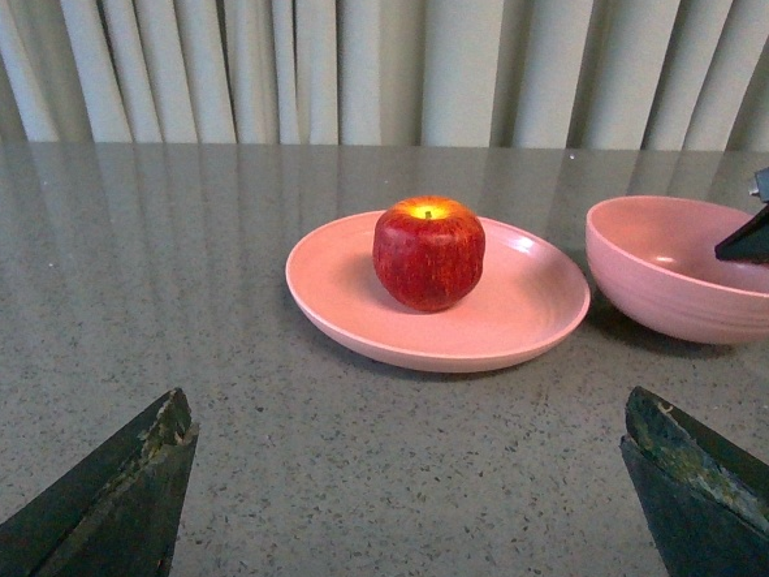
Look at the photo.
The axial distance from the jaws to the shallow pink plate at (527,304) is 217 mm.
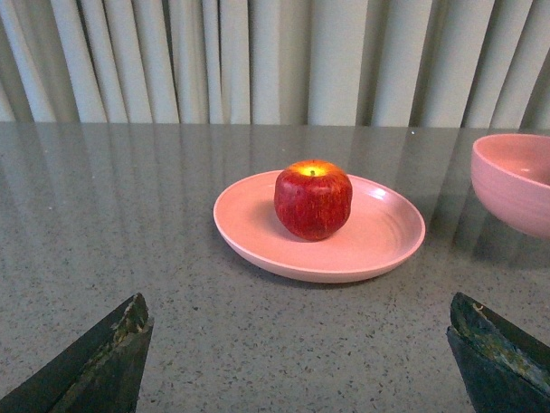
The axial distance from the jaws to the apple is 197 mm.
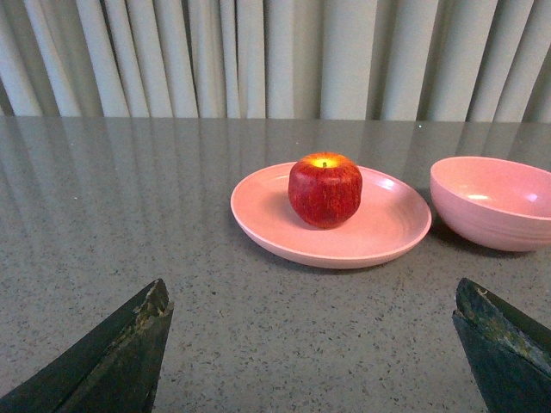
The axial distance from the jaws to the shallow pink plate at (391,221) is 221 mm.
